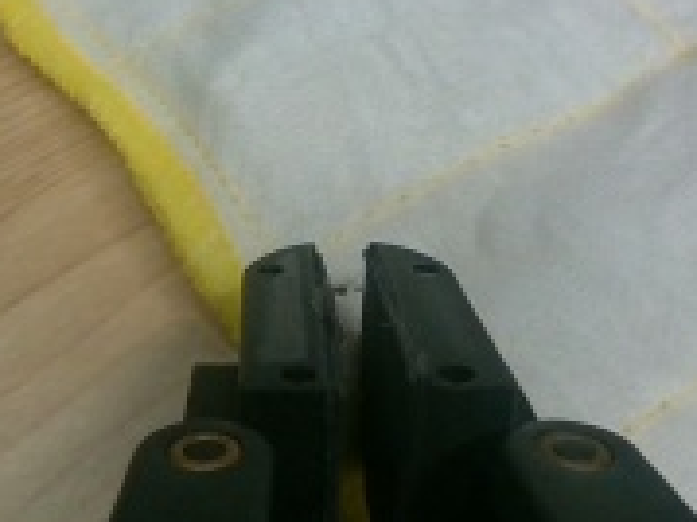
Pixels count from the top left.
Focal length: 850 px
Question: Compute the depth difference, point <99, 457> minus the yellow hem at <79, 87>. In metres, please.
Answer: -0.028m

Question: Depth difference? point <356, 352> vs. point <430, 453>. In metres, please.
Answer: 0.024m

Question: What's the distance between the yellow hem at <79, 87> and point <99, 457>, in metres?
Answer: 0.061m

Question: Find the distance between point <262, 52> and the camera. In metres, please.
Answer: 0.142m

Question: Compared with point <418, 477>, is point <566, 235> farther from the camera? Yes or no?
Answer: yes

